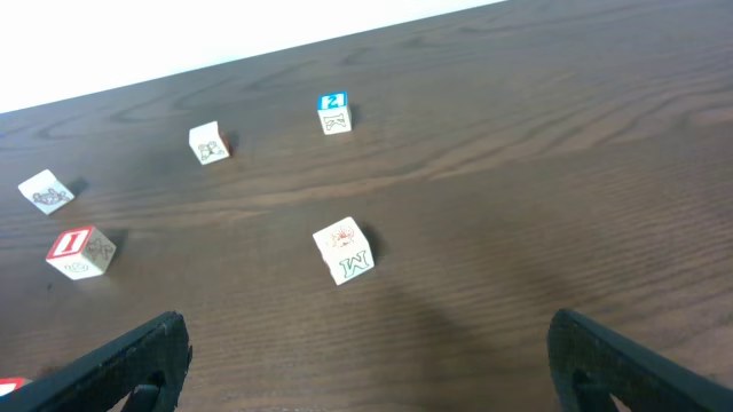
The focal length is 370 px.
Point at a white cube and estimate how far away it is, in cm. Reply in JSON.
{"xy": [335, 113], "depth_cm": 37.2}
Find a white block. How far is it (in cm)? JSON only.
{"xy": [41, 189], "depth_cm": 36.5}
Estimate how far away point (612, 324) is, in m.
0.214
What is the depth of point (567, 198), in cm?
28.1
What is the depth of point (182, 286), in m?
0.285
